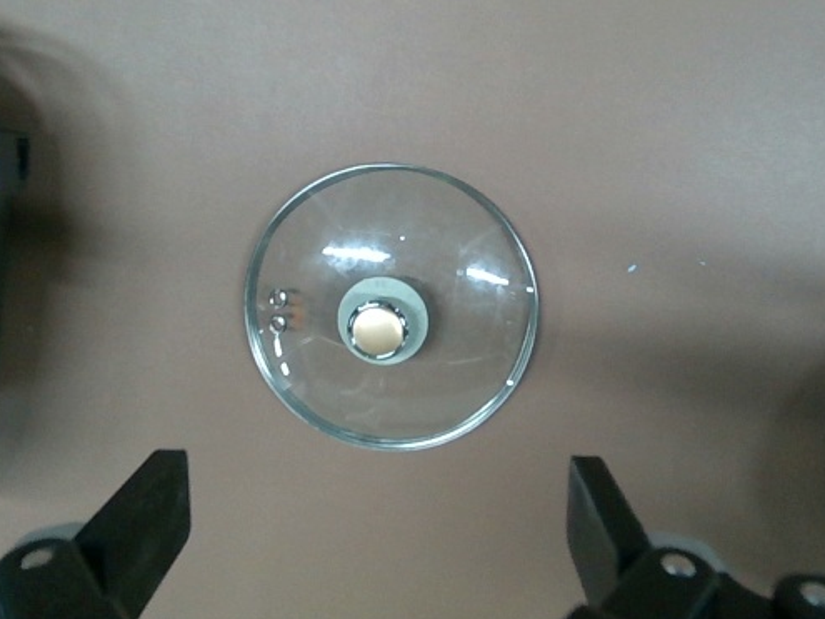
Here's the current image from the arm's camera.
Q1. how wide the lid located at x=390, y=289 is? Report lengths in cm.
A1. 24.2cm

